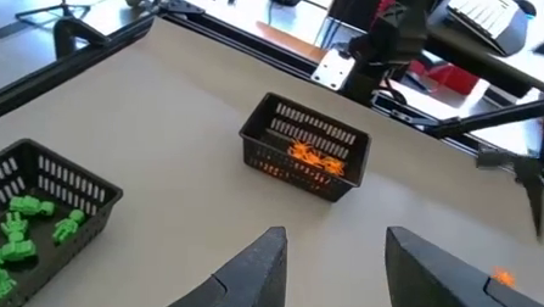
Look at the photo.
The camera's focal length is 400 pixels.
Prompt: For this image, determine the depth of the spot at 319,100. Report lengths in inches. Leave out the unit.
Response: 24.8

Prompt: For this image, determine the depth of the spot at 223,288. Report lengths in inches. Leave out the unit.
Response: 2.7

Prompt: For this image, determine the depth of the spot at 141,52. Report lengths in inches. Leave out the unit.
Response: 24.1

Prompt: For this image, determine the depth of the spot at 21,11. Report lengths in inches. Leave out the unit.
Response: 86.7

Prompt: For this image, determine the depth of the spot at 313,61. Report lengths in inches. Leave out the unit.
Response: 29.1

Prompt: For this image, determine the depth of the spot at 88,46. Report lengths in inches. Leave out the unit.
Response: 22.6

